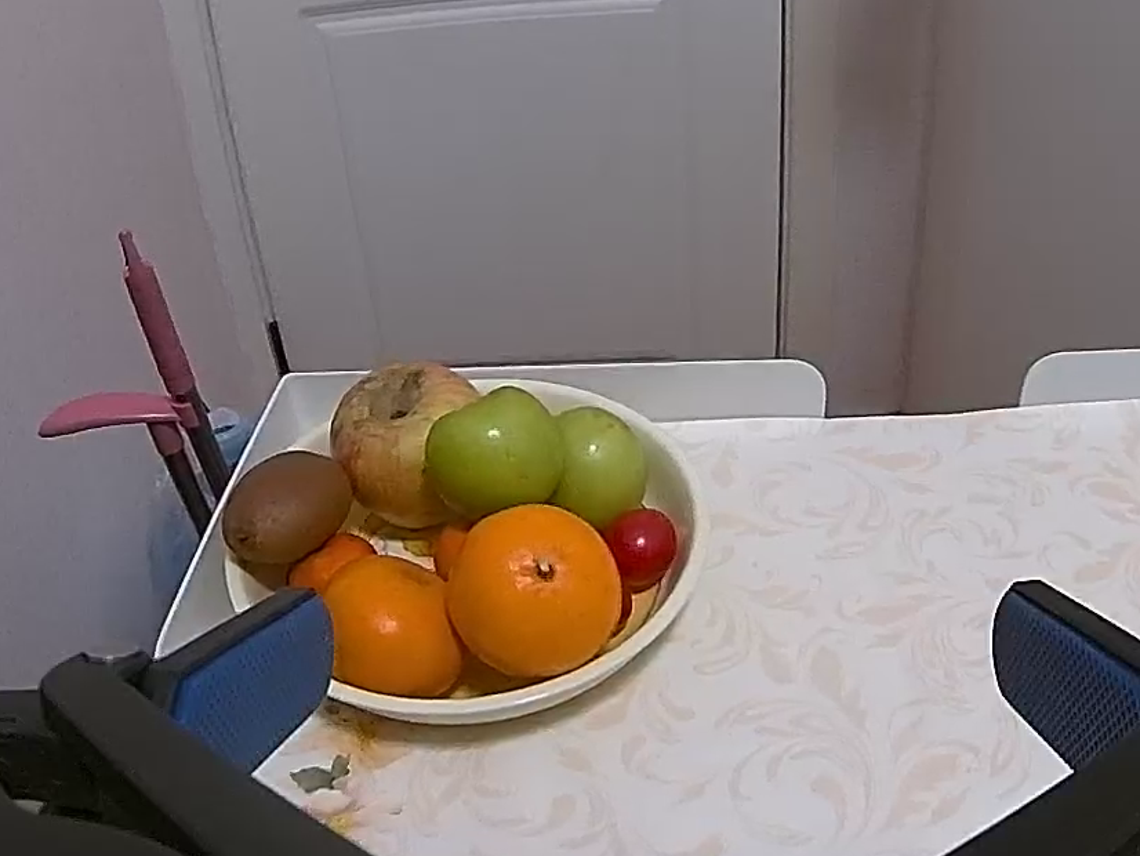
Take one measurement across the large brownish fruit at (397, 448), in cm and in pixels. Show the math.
Physical size ≈ 7.2 cm
Opposite edges: (383, 524), (413, 364)
Size in pixels = sqrt((413 - 383)^2 + (524 - 364)^2) = 163 px
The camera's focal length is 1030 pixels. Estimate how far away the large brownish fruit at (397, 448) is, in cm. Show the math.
Depth = focal length * physical size / size in pixels = 1030 * 7.2 / 163 = 45.5 cm
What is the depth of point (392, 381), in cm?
44.5
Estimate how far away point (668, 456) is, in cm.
45.6
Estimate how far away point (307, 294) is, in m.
1.486
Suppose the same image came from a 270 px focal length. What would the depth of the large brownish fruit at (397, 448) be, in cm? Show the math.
Depth = focal length * physical size / size in pixels = 270 * 7.2 / 163 = 11.9 cm
